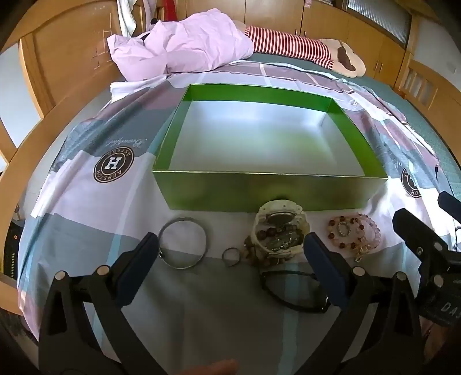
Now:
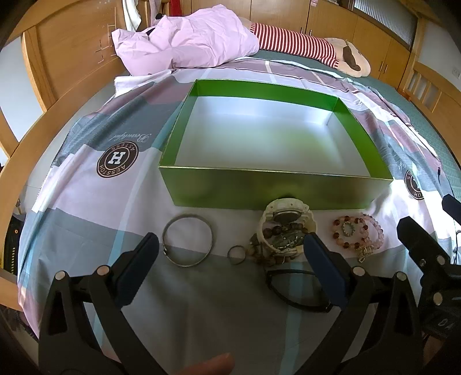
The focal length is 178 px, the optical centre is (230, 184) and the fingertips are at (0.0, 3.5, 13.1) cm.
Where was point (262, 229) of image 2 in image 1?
[255, 231]
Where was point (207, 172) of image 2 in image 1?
[201, 176]
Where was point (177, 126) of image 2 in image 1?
[171, 131]
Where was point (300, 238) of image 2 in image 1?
[295, 239]
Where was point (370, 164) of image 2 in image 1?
[365, 163]
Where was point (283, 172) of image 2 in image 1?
[276, 174]
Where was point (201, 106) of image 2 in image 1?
[195, 110]
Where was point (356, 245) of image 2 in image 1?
[353, 245]
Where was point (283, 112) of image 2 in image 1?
[278, 115]
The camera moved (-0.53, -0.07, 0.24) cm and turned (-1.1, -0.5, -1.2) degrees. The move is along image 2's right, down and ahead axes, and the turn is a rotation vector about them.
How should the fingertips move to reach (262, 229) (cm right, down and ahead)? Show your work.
In image 1: (255, 231)
Lens distortion: small
With the camera's turn undone = (255, 231) rotated by (1.1, 0.5, 1.2) degrees = (256, 228)
Parallax in x = 256 − 262 = -6 px, too small to triangulate
Depth ≈ 16.8 cm
Right of the camera ≈ 3.1 cm
Down from the camera ≈ 4.5 cm
Offset = (right, down, depth) − fingertips = (3.1, 4.5, 16.8) − (0.0, 3.5, 13.1) = (3.1, 1.0, 3.7) cm
Between the fingers? no
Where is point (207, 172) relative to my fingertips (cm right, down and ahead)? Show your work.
In image 1: (201, 176)
Lens distortion: small
With the camera's turn undone = (201, 176) rotated by (1.1, 0.5, 1.2) degrees = (203, 172)
Parallax in x = 203 − 207 = -4 px, too small to triangulate
Depth ≈ 15.2 cm
Right of the camera = (x − centre x) × depth ÷ focal length = (207 − 230) × 15.2 ÷ 178 = -2.0 cm
Down from the camera = (y − centre y) × depth ÷ focal length = (172 − 184) × 15.2 ÷ 178 = -1.0 cm
Offset = (right, down, depth) − fingertips = (-2.0, -1.0, 15.2) − (0.0, 3.5, 13.1) = (-2.0, -4.5, 2.1) cm
Between the fingers? no
